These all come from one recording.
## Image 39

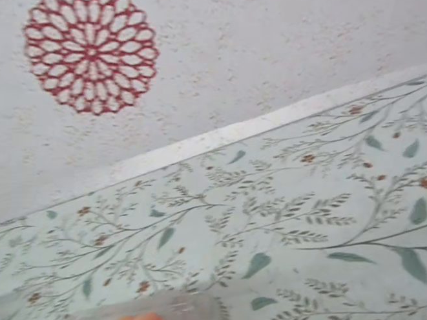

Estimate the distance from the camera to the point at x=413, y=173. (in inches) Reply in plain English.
It's 17.6 inches away.
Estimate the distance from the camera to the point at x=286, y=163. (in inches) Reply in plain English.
The depth is 20.8 inches.
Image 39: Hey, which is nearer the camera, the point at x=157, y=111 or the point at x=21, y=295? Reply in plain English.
The point at x=21, y=295 sits closer.
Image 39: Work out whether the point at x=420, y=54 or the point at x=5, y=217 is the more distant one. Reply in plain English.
The point at x=5, y=217, by depth.
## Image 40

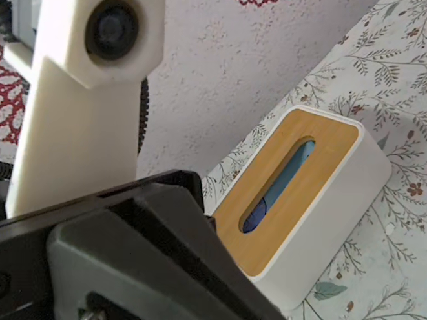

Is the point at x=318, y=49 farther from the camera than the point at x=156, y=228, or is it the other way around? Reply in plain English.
I think the point at x=318, y=49.
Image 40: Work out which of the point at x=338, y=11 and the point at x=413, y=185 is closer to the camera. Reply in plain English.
The point at x=413, y=185, by the look of it.
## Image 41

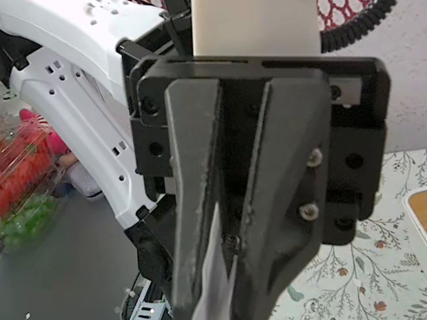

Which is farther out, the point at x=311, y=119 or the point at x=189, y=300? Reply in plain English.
The point at x=311, y=119.
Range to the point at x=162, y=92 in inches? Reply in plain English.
It's about 6.4 inches away.
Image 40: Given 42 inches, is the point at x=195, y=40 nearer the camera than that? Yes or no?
yes
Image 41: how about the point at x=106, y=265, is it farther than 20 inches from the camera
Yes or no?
yes
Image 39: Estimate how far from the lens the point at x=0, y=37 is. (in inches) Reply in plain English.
I'd say 21.2 inches.
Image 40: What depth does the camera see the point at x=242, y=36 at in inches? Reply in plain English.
Maybe 26.4 inches.
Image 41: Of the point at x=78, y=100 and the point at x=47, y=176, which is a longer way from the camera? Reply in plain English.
It's the point at x=47, y=176.
